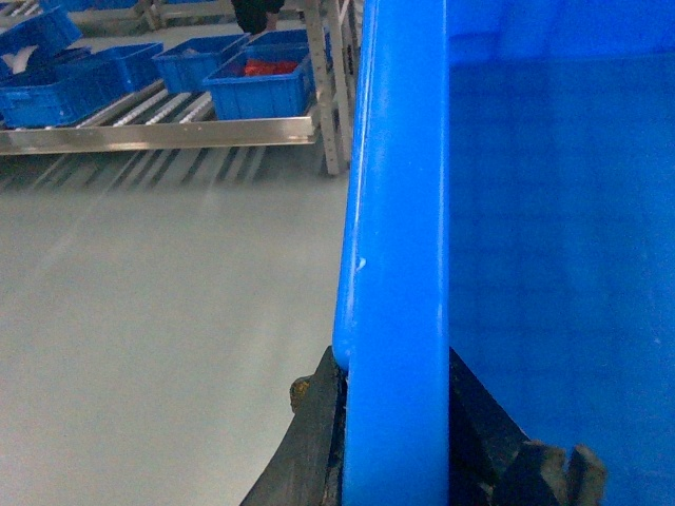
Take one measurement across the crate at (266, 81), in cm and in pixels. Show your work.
Physical size ≈ 39.3 cm
Edge pixels: (206, 85), (312, 79)
Size in pixels = √((312 − 206)² + (85 − 79)²) = 106 px
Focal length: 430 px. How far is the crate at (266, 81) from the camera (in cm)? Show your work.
Depth = focal length × physical size ÷ size in pixels = 430 × 39.3 ÷ 106 = 159.4 cm
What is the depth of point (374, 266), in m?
0.07
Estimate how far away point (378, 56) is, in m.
0.08
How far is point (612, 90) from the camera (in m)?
0.25
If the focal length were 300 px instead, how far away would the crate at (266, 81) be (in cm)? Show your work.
Depth = focal length × physical size ÷ size in pixels = 300 × 39.3 ÷ 106 = 111.2 cm
